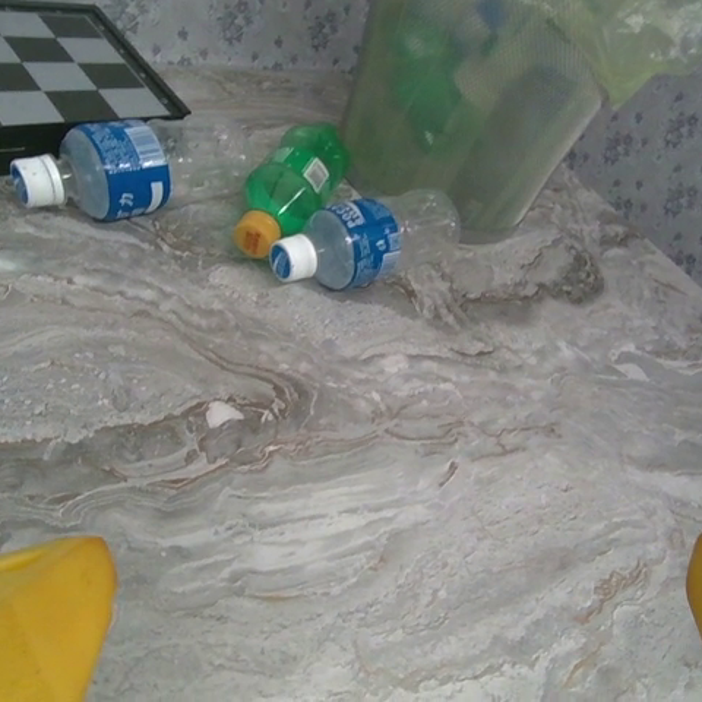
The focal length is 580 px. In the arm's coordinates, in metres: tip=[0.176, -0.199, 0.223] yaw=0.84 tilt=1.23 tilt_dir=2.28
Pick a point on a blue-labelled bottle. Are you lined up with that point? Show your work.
Blue-labelled bottle: at (351, 243)
Going straight down, the gripper lands: below the image
Gap right in the image ≈ 0.022 m
Gap up in the image ≈ 0.298 m
Image right, in the arm's axes = (cos(yaw), sin(yaw)) = (cos(0.84), sin(0.84)) = (0.667, 0.745)
Image up, in the arm's axes = (-sin(yaw), cos(yaw)) = (-0.745, 0.667)
Move = gap right × image right + gap up × image up = 0.022 × (0.667, 0.745) + 0.298 × (-0.745, 0.667) = (-0.207, 0.215) m
Goal = tip + move = (0.176, -0.199) + (-0.207, 0.215) = (-0.031, 0.016) m
Distance to move = √((-0.207)² + 0.215²) = 0.298 m
Lined up (within 0.02 m)? 0.298 ≥ 0.02, so no
